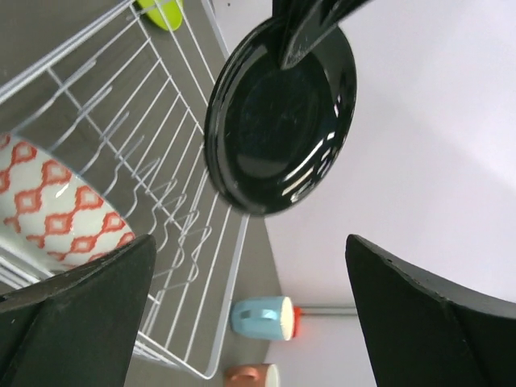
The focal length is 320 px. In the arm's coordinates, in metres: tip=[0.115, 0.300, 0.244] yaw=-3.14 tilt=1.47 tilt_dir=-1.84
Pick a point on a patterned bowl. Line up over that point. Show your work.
Patterned bowl: at (49, 205)
Where the gripper would land: (21, 261)
Error right in the image ≈ -0.010 m (measured parallel to the ground, though from here the point appears right of the landing spot)
Error up in the image ≈ 0.030 m
Image right, in the arm's axes = (cos(yaw), sin(yaw)) = (cos(-3.14), sin(-3.14)) = (-1.000, -0.002)
Image up, in the arm's axes = (-sin(yaw), cos(yaw)) = (0.002, -1.000)
Move = error right × image right + error up × image up = -0.010 × (-1.000, -0.002) + 0.030 × (0.002, -1.000) = (0.010, -0.030) m
Target = tip + move = (0.115, 0.300) + (0.010, -0.030) = (0.125, 0.270) m
Length of the move = √(0.010² + (-0.030)²) = 0.032 m
Lined up to begin with (within 0.02 m)? 0.032 ≥ 0.02, so no
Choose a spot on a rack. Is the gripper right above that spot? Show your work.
Rack: at (110, 98)
Where the gripper would land: (21, 261)
Error right in the image ≈ 0.093 m
Error up in the image ≈ 0.226 m
Image right, in the arm's axes = (cos(yaw), sin(yaw)) = (cos(-3.14), sin(-3.14)) = (-1.000, -0.002)
Image up, in the arm's axes = (-sin(yaw), cos(yaw)) = (0.002, -1.000)
Move = error right × image right + error up × image up = 0.093 × (-1.000, -0.002) + 0.226 × (0.002, -1.000) = (-0.093, -0.226) m
Target = tip + move = (0.115, 0.300) + (-0.093, -0.226) = (0.022, 0.074) m
Length of the move = √((-0.093)² + (-0.226)²) = 0.244 m
Lined up (within 0.02 m)? 0.244 ≥ 0.02, so no
